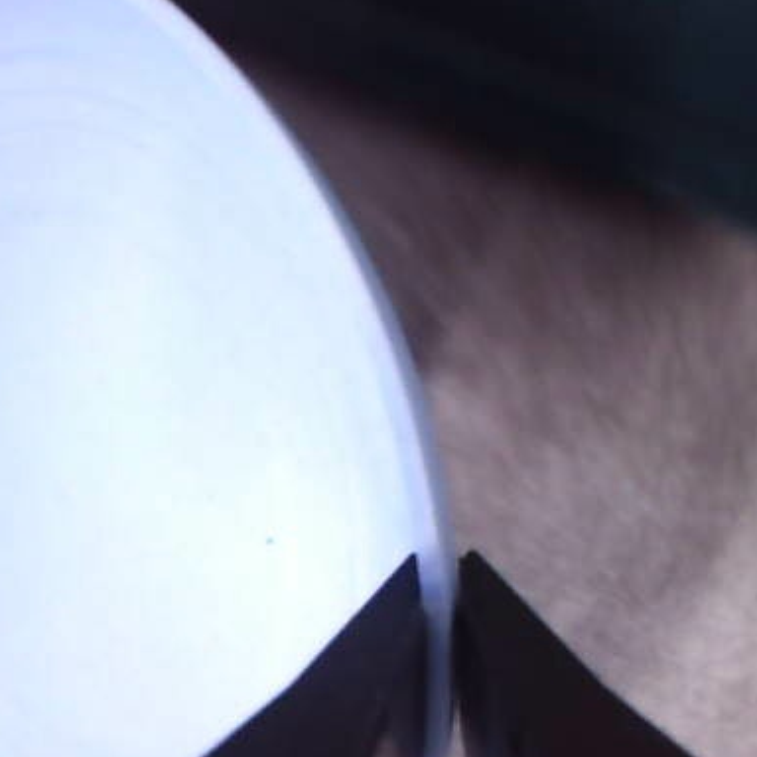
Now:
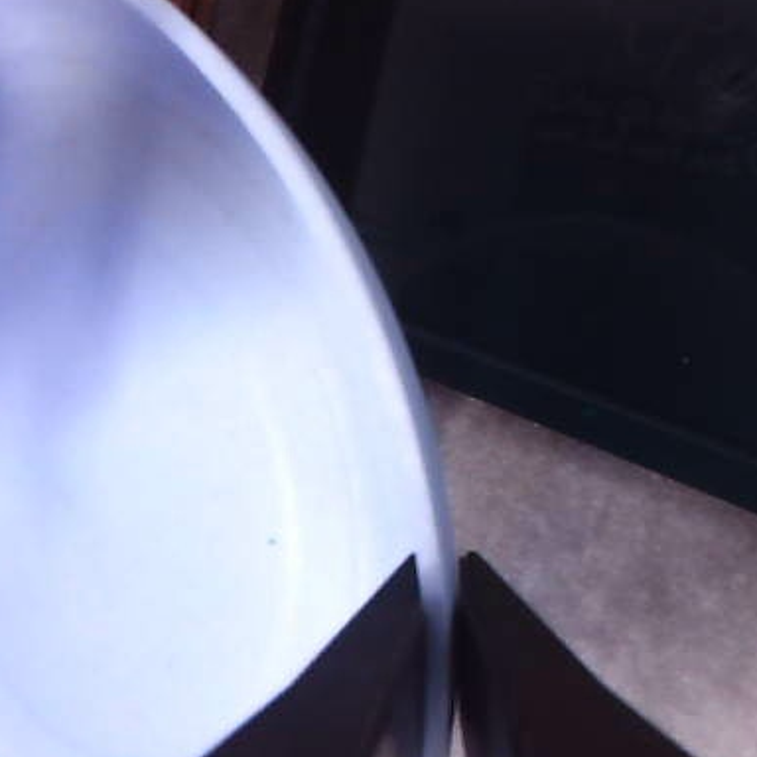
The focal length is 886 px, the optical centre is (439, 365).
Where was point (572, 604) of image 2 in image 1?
[436, 333]
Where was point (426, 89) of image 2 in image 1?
out of view
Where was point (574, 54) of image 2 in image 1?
out of view
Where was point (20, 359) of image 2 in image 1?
out of view
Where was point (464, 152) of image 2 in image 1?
out of view
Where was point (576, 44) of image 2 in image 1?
out of view
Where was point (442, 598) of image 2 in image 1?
on the gripper
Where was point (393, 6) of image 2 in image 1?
out of view
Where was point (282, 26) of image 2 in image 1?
out of view
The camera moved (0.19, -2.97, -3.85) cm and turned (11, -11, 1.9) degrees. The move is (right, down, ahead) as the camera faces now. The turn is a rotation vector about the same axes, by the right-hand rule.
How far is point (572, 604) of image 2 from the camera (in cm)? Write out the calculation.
In image 1: (436, 333)
Lens distortion: small
With the camera's turn undone = (436, 333) rotated by (-11, 11, -1.9) degrees = (611, 503)
Parallax in y = 503 - 604 = -101 px
Pixels from centre = 503 - 365 = 138 px
Depth = (focal length * move down - pixels from centre * move ahead) / parallax = (886 * (-2.97) - 138 * (-3.85)) / (-101) = (-2631.42 - (-531.3)) / (-101) = -2100.12 / (-101) = 20.8 cm
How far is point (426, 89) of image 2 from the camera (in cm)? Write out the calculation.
In image 1: out of view, so can't triangulate
Depth by eye ≈ 23.6 cm
